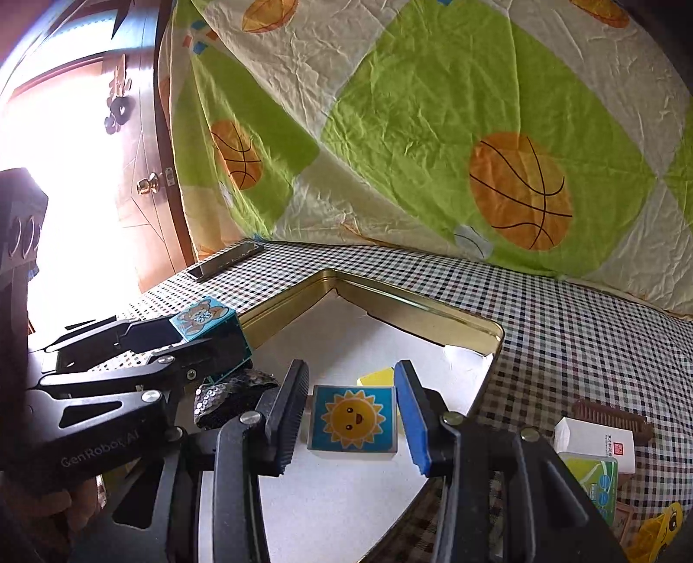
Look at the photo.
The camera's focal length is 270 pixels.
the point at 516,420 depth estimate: 16 centimetres
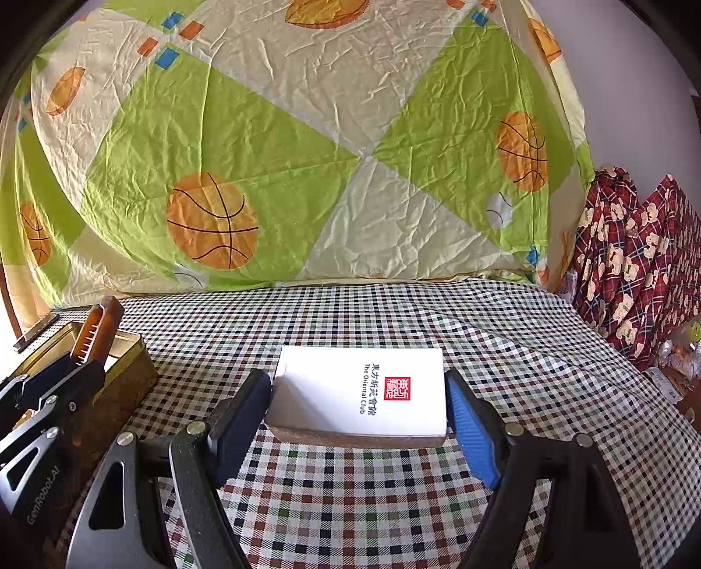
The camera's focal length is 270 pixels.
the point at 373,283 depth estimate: 45 centimetres
